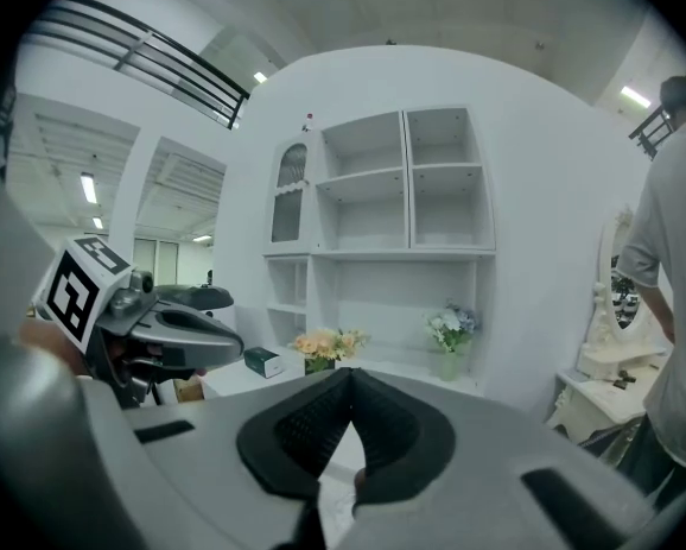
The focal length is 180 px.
1. Depth estimate for point (367, 233), please.
91 centimeters.
2. Quick sanity check: point (427, 320) more than 50 centimeters out from the camera? True or false?
True.
3. Along the camera's depth axis, how much farther is point (322, 301) than point (413, 219)?
25 centimeters.
4. Check: point (461, 320) nearer than 44 centimeters to camera? True or false?
False.
5. Find the distance between point (349, 307) and the camera.
96 centimeters.
6. If I'm looking through this camera, how far away is point (214, 139)?
147 centimeters.
7. Estimate, in the real 3D scene, the distance from point (461, 320) to point (214, 139).
264 centimeters.
